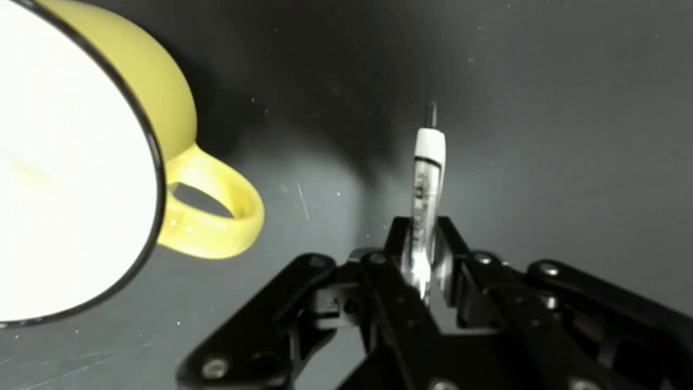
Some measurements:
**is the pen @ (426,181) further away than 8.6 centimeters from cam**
Yes.

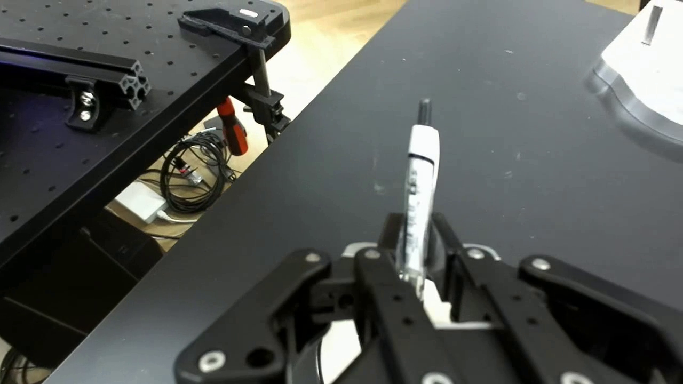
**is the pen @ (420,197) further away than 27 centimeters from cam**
No.

